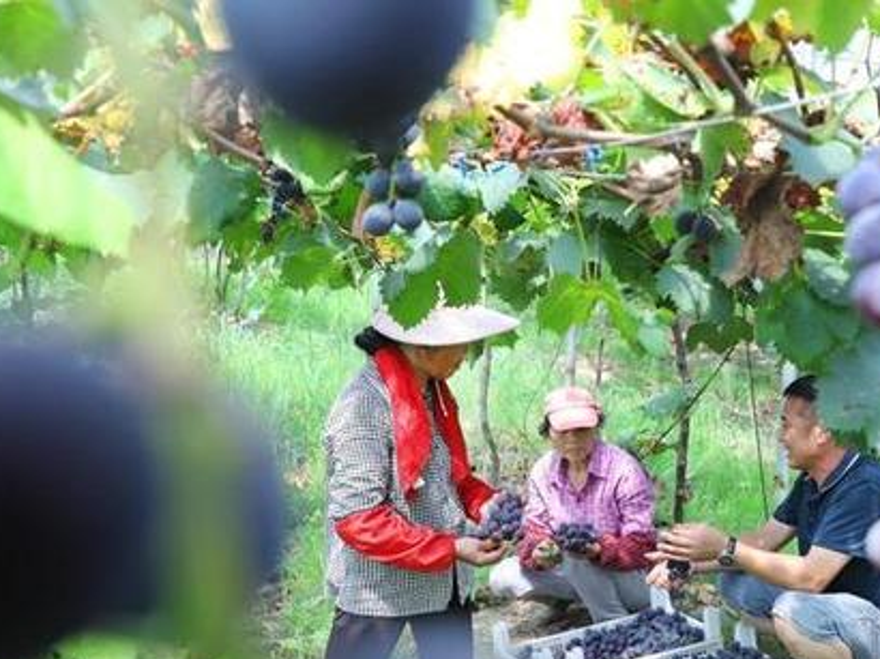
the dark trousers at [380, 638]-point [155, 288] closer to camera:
point [155, 288]
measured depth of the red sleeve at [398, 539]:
4.79 meters
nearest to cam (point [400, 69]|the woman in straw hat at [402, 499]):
point [400, 69]
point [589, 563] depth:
6.10 meters
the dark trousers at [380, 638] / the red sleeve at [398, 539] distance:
0.32 meters
